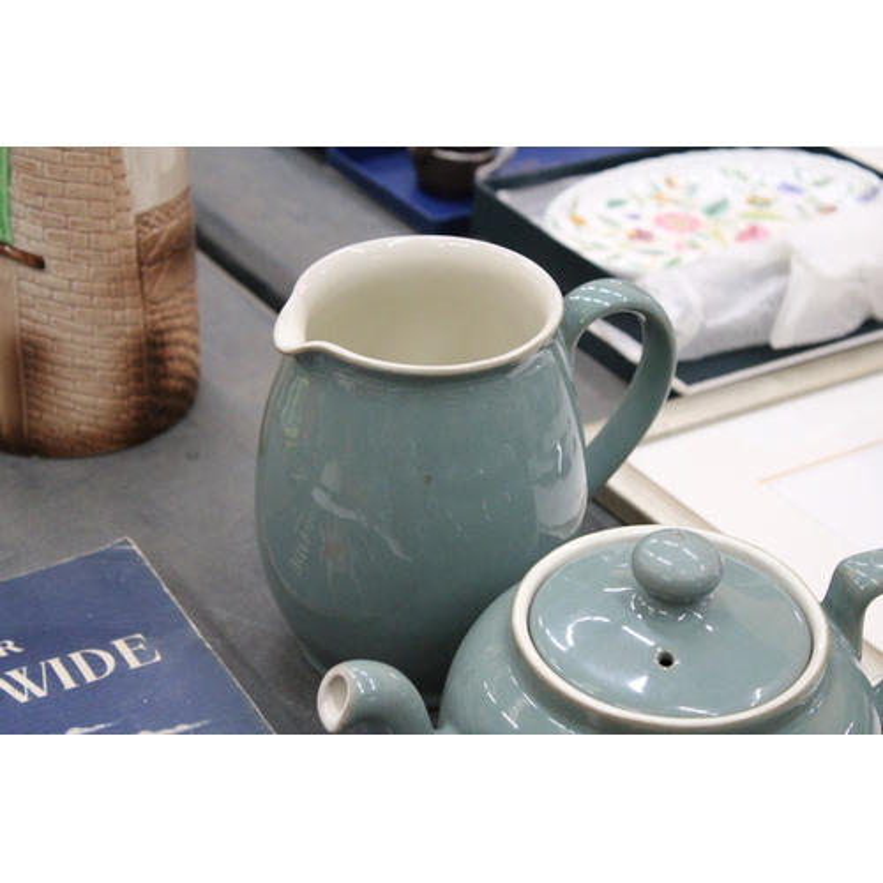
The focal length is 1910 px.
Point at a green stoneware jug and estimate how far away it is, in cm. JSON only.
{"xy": [430, 442], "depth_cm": 65.5}
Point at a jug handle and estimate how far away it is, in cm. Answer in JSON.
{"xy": [643, 378], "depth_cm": 76.2}
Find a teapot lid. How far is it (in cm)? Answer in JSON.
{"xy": [671, 626], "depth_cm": 60.3}
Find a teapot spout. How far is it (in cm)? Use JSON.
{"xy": [371, 700], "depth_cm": 59.6}
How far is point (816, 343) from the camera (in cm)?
95.8
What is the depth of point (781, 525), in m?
0.827
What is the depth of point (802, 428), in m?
0.904
